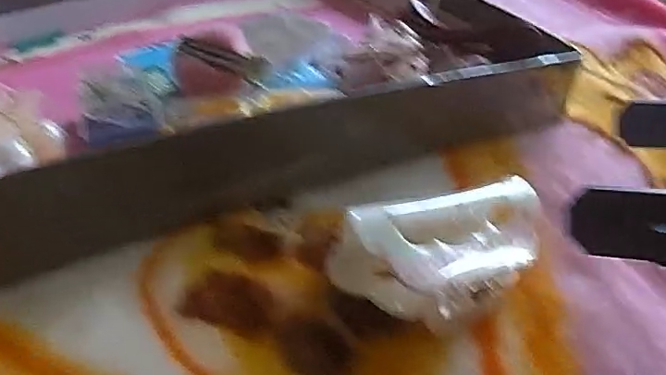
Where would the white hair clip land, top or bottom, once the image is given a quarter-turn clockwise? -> bottom
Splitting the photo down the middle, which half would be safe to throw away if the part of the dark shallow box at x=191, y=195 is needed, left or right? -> right
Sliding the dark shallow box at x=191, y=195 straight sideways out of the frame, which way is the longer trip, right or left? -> right
